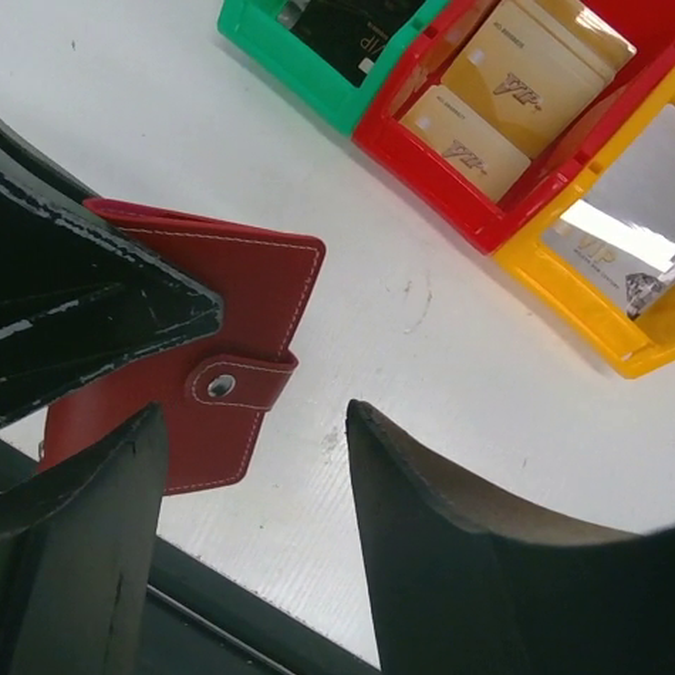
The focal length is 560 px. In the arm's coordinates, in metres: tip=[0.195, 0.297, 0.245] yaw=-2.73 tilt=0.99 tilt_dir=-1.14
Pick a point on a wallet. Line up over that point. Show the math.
Wallet: at (213, 384)
Where the gripper would land: (262, 413)
Error right in the picture ~ -0.015 m
Error up in the picture ~ 0.010 m
Picture right, in the arm's axes = (cos(yaw), sin(yaw)) = (cos(-2.73), sin(-2.73)) = (-0.916, -0.400)
Picture up, in the arm's axes = (-sin(yaw), cos(yaw)) = (0.400, -0.916)
Move = error right * picture right + error up * picture up = -0.015 * (-0.916, -0.400) + 0.010 * (0.400, -0.916) = (0.018, -0.003) m
New position = tip + move = (0.195, 0.297) + (0.018, -0.003) = (0.213, 0.294) m
Length of the move = sqrt(0.018**2 + (-0.003)**2) = 0.018 m
Lined up before the move (within 0.02 m)? 0.018 < 0.02, so yes
